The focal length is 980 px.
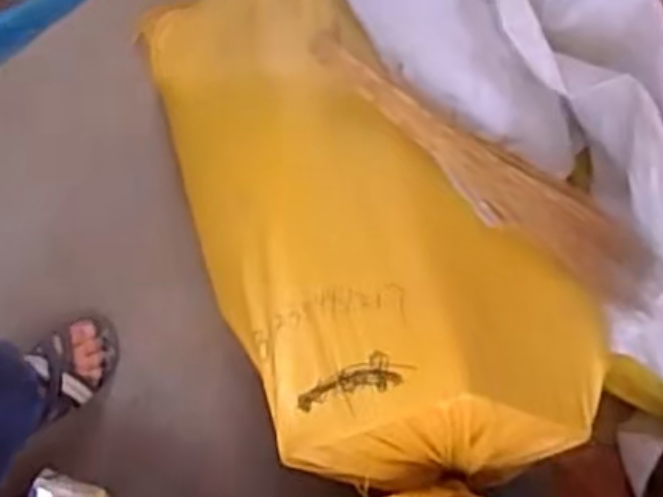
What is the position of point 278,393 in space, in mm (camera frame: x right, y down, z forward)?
(-67, 175, 1240)

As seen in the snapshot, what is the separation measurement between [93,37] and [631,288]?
84.5 cm

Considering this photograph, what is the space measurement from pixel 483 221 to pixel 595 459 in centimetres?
38.1

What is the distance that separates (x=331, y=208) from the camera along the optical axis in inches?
44.48

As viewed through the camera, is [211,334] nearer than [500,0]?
No

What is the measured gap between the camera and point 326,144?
1.128 metres

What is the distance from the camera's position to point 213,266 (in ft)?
4.195

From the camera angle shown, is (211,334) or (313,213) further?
(211,334)

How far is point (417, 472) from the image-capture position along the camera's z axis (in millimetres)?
1231

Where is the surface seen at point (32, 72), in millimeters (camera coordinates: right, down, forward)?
(-458, -268, 1450)

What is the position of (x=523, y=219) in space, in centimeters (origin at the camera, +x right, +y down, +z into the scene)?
(22.0, -3.7, 116.7)

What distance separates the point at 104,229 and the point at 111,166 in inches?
3.62

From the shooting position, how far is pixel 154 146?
1411mm

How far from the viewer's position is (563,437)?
1.199m

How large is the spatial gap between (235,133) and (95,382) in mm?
419

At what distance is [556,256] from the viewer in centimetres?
119.5

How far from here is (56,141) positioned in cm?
142.6

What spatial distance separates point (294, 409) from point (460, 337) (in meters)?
0.223

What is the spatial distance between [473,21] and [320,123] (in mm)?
241

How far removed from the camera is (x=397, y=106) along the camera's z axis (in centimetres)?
112.6
